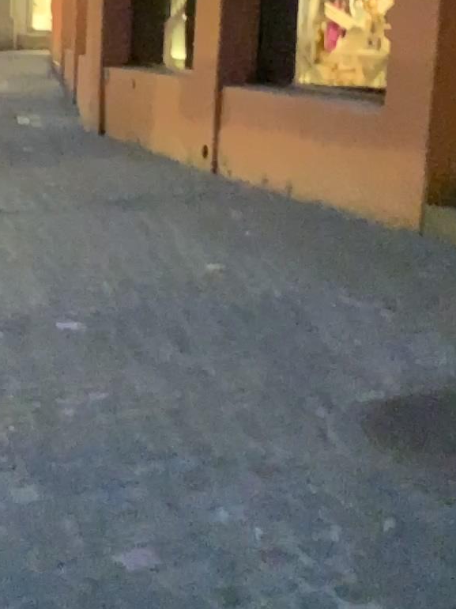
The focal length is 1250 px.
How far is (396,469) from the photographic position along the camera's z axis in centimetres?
329

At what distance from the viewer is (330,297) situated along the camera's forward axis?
16.5 feet

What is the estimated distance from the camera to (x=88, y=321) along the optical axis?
461 centimetres

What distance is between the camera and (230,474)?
10.6ft

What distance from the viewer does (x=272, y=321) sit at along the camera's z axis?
4.65m

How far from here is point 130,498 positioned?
306 cm
